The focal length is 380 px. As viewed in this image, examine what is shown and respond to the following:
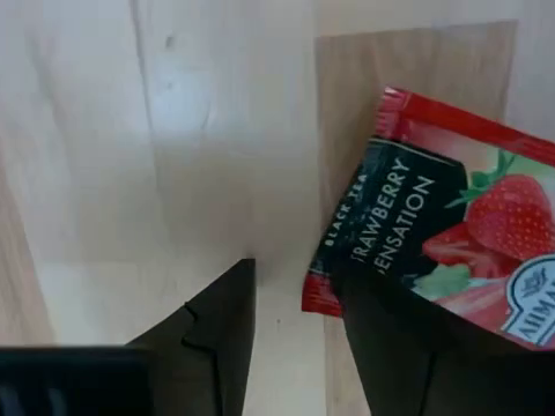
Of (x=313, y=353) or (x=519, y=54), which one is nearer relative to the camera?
(x=519, y=54)

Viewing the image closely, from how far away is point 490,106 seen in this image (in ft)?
0.288

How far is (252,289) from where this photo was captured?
0.305 feet

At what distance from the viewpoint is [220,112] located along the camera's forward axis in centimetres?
9.1

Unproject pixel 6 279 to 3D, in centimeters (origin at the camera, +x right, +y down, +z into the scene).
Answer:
(-8.2, 2.2, 11.0)

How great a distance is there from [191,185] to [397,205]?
0.052 m

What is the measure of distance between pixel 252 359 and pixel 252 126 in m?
0.071

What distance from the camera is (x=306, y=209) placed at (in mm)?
98

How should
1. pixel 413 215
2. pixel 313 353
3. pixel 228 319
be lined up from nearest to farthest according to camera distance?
1. pixel 228 319
2. pixel 413 215
3. pixel 313 353

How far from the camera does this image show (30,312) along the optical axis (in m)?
0.114

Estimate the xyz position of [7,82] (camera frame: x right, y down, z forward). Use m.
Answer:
(-0.067, -0.031, 0.090)

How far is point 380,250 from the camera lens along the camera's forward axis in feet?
0.315

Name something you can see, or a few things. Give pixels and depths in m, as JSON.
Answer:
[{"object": "red tea sachet", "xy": [474, 250], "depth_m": 0.094}]

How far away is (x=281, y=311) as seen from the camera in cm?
10.9

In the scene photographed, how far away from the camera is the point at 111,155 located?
0.096 m

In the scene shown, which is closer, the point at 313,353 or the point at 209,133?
the point at 209,133

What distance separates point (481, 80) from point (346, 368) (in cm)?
8.7

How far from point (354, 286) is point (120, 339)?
7.5cm
